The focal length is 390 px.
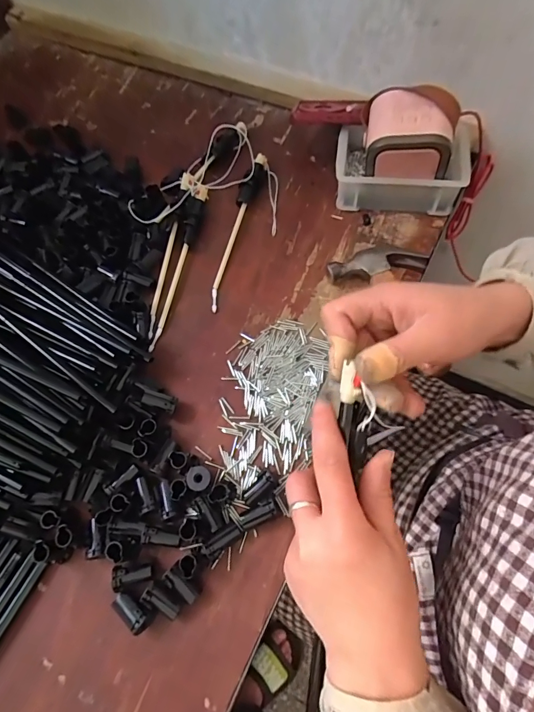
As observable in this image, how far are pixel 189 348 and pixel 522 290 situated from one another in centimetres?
32.3

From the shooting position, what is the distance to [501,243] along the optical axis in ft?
1.871

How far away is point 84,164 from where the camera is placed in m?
0.555

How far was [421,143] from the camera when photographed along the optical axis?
0.399m

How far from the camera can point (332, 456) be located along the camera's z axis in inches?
8.71

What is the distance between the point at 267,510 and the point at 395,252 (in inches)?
12.27

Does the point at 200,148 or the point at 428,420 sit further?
the point at 200,148

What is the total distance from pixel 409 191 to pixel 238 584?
45.4 cm

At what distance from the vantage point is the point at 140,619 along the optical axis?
0.329 m

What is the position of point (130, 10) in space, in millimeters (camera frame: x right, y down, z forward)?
(-223, -565, 653)

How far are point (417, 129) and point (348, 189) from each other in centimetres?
9.3

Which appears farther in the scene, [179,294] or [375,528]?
[179,294]

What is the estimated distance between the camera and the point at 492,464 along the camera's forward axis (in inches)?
10.48

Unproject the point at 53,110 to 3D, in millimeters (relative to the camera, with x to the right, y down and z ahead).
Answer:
(-340, -390, 633)

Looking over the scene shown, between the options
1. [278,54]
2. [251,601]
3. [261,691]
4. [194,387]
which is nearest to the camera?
[251,601]

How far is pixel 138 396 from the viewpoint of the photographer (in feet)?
1.360

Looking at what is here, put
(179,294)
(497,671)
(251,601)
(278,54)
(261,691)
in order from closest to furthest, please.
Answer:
(497,671)
(251,601)
(179,294)
(278,54)
(261,691)

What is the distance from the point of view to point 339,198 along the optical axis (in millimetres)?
486

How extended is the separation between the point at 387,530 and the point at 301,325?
0.867 ft

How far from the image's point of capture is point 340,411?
0.238 m

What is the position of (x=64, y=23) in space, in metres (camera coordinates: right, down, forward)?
(-0.340, -0.557, 0.670)

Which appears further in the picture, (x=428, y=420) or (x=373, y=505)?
(x=428, y=420)

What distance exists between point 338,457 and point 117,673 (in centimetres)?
30.1
